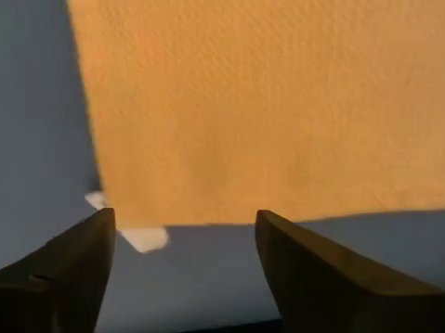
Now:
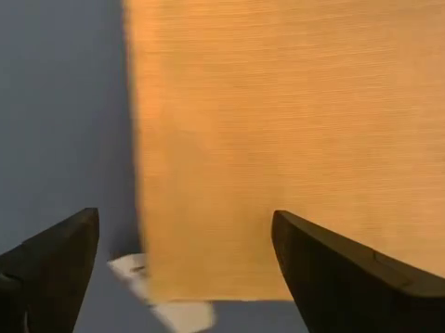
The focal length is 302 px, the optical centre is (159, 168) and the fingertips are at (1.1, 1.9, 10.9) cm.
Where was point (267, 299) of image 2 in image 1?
[214, 222]
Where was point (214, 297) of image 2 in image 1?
[169, 223]
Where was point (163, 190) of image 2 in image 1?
[114, 138]
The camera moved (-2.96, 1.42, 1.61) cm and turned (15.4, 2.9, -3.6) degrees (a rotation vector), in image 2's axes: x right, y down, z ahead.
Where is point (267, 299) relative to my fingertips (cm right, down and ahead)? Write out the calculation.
In image 1: (214, 222)
Lens distortion: small
Without the rotation = (214, 222) rotated by (-15.4, -2.9, 3.6) degrees = (196, 315)
Parallax in x = 196 − 267 = -71 px
Pixels from centre = 196 − 159 = 37 px
Depth = (focal length × move right − pixels from centre × move ahead) / parallax = (302 × (-2.96) − 37 × 1.61) / (-71) = (-893.92 − 59.57) / (-71) = -953.49 / (-71) = 13.4 cm
Right of the camera = (x − centre x) × depth / focal length = (267 − 159) × 13.4 / 302 = 4.8 cm
Down from the camera = (y − centre y) × depth / focal length = (299 − 168) × 13.4 / 302 = 5.8 cm
From the fingertips = (right, down, depth) − fingertips = (4.8, 5.8, 13.4) − (1.1, 1.9, 10.9) = (3.7, 3.9, 2.5) cm
If I closed now, would that point be between the fingertips? no
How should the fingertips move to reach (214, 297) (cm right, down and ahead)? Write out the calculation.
In image 1: (169, 223)
Lens distortion: small
Without the rotation = (169, 223) rotated by (-15.4, -2.9, 3.6) degrees = (147, 314)
Parallax in x = 147 − 214 = -67 px
Pixels from centre = 147 − 159 = -12 px
Depth = (focal length × move right − pixels from centre × move ahead) / parallax = (302 × (-2.96) − (-12) × 1.61) / (-67) = (-893.92 − (-19.32)) / (-67) = -874.6 / (-67) = 13.1 cm
Right of the camera = (x − centre x) × depth / focal length = (214 − 159) × 13.1 / 302 = 2.4 cm
Down from the camera = (y − centre y) × depth / focal length = (297 − 168) × 13.1 / 302 = 5.6 cm
From the fingertips = (right, down, depth) − fingertips = (2.4, 5.6, 13.1) − (1.1, 1.9, 10.9) = (1.3, 3.7, 2.2) cm
If I closed now, would that point be between the fingertips? no
